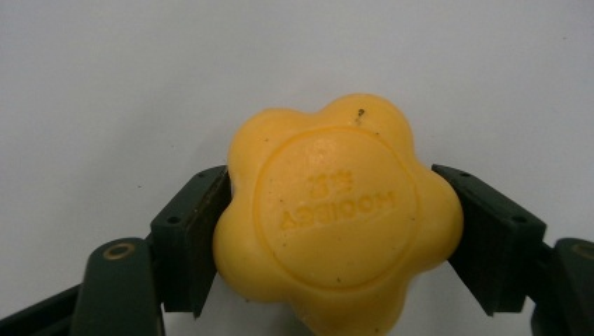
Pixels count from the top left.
est. distance point (254, 46) to the yellow flower-shaped soap located at (335, 216): 3 in
point (146, 76) to point (495, 83) straight line: 5 in
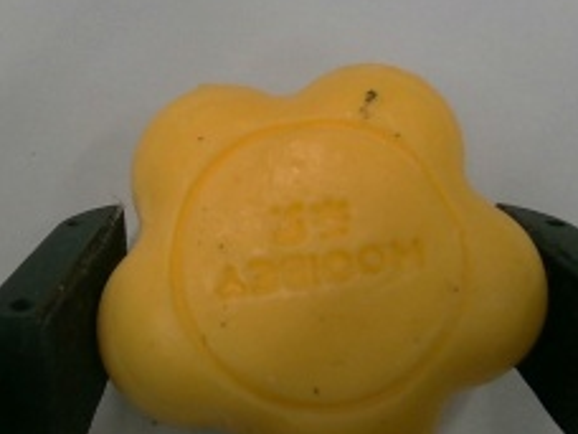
est. distance point (571, 255) to point (282, 394): 2 in
the soap located at (323, 280) to point (97, 130) straight line: 3 in
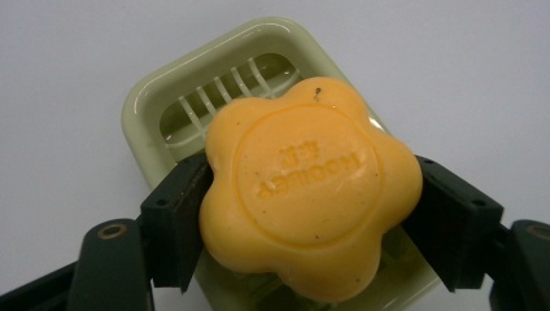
est. distance the orange flower-shaped soap located at (309, 188) to the pale green soap dish located at (187, 97): 3 in
point (228, 25) to point (318, 22) straight line: 2 in
